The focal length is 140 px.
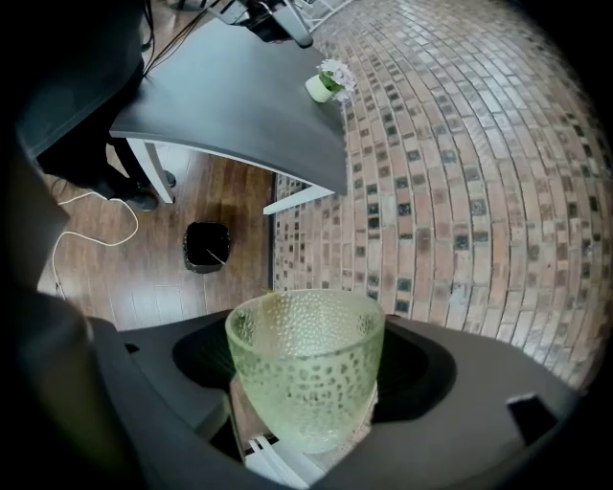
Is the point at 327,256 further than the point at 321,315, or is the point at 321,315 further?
the point at 327,256

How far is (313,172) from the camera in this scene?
0.485 metres

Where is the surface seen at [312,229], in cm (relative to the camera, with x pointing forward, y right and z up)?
(79.1, 3.3, 7.2)

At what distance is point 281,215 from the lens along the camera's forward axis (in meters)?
1.050

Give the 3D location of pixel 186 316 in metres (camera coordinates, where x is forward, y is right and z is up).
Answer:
(0.773, -0.849, -0.524)

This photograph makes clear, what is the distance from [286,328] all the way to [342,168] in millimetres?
666

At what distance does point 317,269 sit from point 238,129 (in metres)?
0.677

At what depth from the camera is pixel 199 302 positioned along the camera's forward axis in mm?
838

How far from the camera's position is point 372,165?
1.731ft

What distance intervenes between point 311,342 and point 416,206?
515 millimetres

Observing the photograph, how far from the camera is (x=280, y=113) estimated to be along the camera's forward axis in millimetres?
388

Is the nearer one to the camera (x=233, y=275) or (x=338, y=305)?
(x=338, y=305)

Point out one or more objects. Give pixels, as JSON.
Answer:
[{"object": "cup", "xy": [307, 367]}]

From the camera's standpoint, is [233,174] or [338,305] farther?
[233,174]

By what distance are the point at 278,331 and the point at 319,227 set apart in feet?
2.214

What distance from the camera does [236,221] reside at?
1.027 metres

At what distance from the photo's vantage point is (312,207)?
31.34 inches

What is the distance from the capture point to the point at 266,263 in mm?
1171
